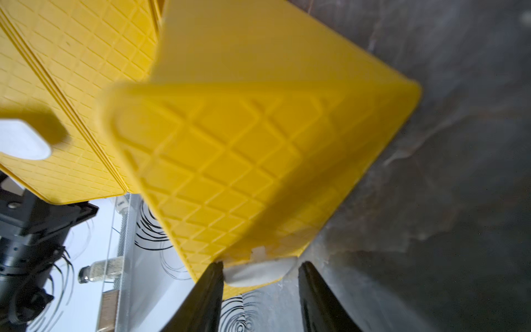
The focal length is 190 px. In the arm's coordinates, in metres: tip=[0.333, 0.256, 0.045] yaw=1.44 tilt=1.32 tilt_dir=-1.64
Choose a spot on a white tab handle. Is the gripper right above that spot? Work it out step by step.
White tab handle: pixel (252, 275)
Spot straight below the gripper: (261, 271)
Gap right in the image: about -0.001 m
Gap up in the image: about -0.004 m
Image right, in the arm's axes = (cos(yaw), sin(yaw)) = (cos(1.44), sin(1.44)) = (0.130, 0.991)
Image up, in the arm's axes = (-sin(yaw), cos(yaw)) = (-0.991, 0.130)
Move = gap right * image right + gap up * image up = -0.001 * (0.130, 0.991) + (-0.004) * (-0.991, 0.130) = (0.004, -0.002) m
Target = tip + move = (0.333, 0.256) + (0.004, -0.002) = (0.337, 0.254) m
Distance to move = sqrt(0.004^2 + (-0.002)^2) = 0.004 m
Lined up (within 0.02 m)? 0.004 < 0.02, so yes
